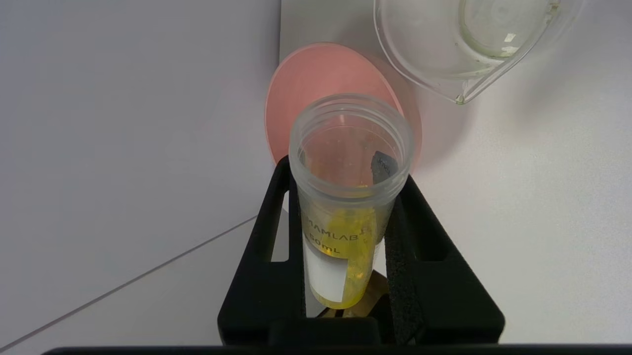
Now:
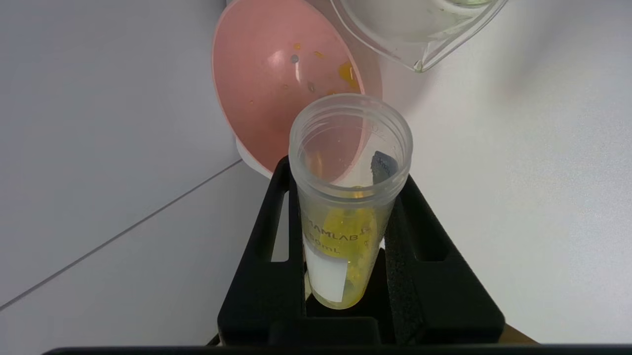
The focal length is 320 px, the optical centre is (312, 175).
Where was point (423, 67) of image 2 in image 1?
[465, 99]
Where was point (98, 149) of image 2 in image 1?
[157, 181]
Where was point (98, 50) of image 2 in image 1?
[173, 95]
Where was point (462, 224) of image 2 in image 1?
[507, 273]
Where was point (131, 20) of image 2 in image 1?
[201, 73]
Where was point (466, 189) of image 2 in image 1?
[510, 234]
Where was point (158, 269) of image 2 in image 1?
[190, 309]
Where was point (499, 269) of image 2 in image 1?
[554, 326]
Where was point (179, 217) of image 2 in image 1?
[217, 257]
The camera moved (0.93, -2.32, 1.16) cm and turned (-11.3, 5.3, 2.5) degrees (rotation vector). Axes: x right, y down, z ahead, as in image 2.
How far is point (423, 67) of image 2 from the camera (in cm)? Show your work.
Same point in image 1: (465, 99)
Lens distortion: small
With the camera's turn undone = (465, 99) rotated by (11.3, -5.3, -2.5) degrees = (434, 26)
Parallax in y = 26 - 67 = -41 px
Pixels from centre = 26 - 175 = -149 px
Depth = (focal length * move down - pixels from centre * move ahead) / parallax = (320 * (-2.32) - (-149) * 1.16) / (-41) = (-742.4 - (-172.84)) / (-41) = -569.56 / (-41) = 13.9 cm
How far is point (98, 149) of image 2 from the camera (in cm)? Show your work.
Same point in image 1: (157, 181)
Lens distortion: small
With the camera's turn undone = (157, 181) rotated by (11.3, -5.3, -2.5) degrees = (115, 124)
Parallax in y = 124 - 149 = -25 px
Pixels from centre = 124 - 175 = -51 px
Depth = (focal length * move down - pixels from centre * move ahead) / parallax = (320 * (-2.32) - (-51) * 1.16) / (-25) = (-742.4 - (-59.16)) / (-25) = -683.24 / (-25) = 27.3 cm
